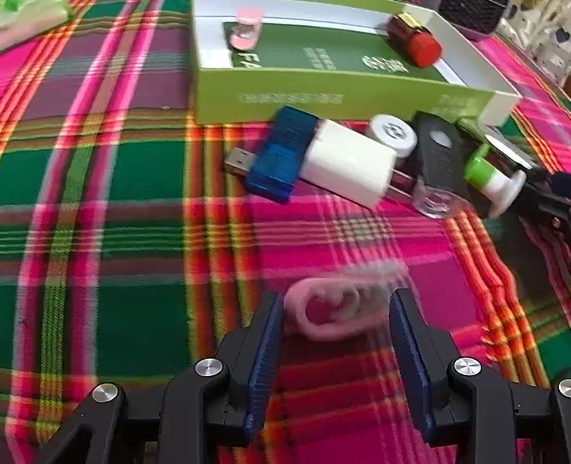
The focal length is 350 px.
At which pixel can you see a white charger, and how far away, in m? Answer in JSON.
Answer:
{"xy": [348, 161], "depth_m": 0.158}

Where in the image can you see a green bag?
(15, 7)

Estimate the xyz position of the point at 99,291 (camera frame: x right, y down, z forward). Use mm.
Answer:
(-73, 24, 124)

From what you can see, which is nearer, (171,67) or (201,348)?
(201,348)

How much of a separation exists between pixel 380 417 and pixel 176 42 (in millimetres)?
260

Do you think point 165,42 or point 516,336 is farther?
point 165,42

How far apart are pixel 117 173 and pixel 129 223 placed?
0.030 m

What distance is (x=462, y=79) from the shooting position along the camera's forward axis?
274 mm

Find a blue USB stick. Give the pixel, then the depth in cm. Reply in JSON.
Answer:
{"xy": [276, 157], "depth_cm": 15.7}

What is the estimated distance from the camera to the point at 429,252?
0.161 metres

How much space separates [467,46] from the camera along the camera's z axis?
0.257 metres

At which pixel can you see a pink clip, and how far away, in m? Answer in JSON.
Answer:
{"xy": [340, 306], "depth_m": 0.138}

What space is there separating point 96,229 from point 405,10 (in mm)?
323

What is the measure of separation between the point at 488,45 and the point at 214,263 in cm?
46.6

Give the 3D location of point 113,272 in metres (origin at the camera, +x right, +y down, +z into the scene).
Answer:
(-0.069, 0.017, 0.129)

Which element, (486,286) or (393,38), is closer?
(486,286)

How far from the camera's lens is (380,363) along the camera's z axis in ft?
0.419

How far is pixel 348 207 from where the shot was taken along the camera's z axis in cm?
16.8

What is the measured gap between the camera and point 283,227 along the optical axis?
0.508 feet

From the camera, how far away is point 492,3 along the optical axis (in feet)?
1.006

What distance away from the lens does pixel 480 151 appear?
170 millimetres
